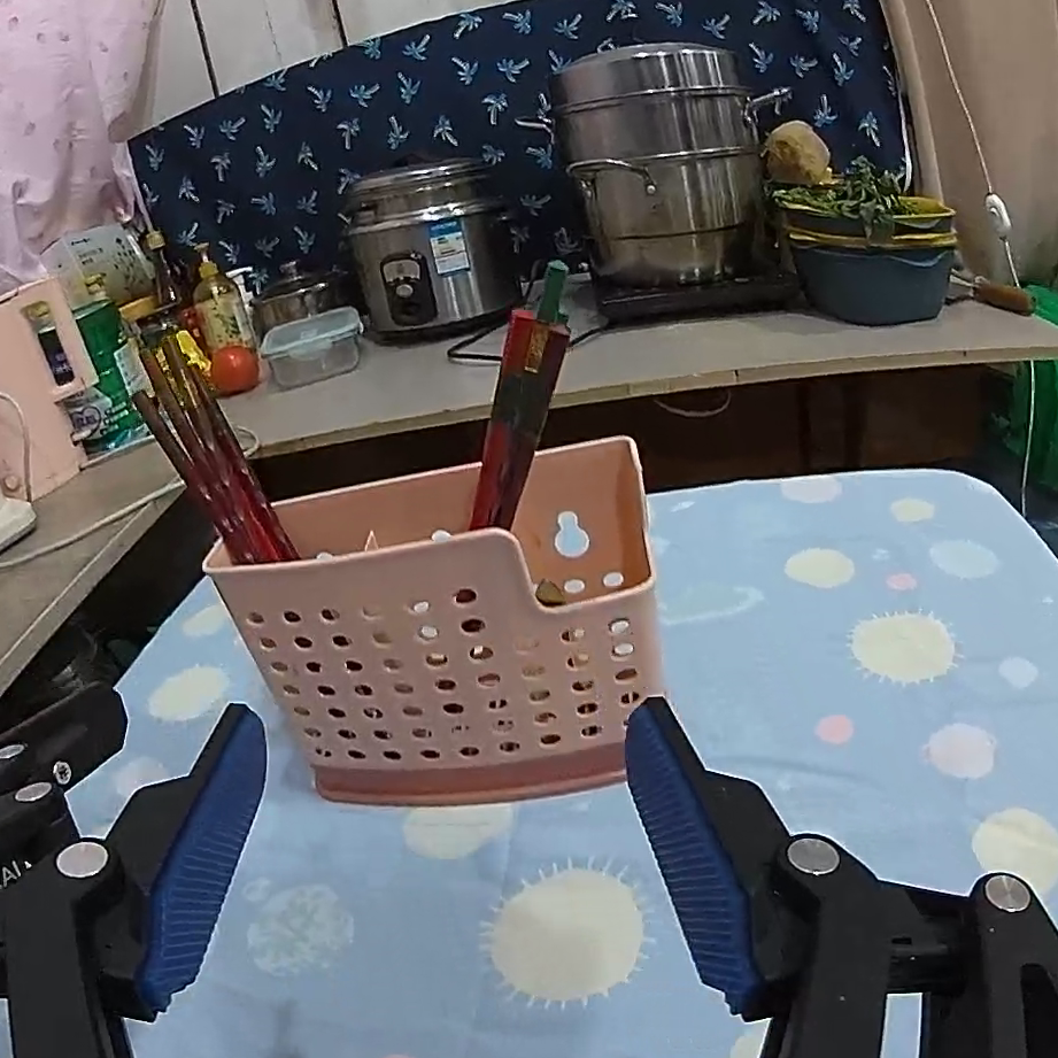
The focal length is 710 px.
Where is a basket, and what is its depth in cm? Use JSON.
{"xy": [412, 657], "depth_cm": 29.5}
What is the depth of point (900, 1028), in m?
0.170
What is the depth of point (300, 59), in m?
1.155
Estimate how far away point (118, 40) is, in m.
1.019
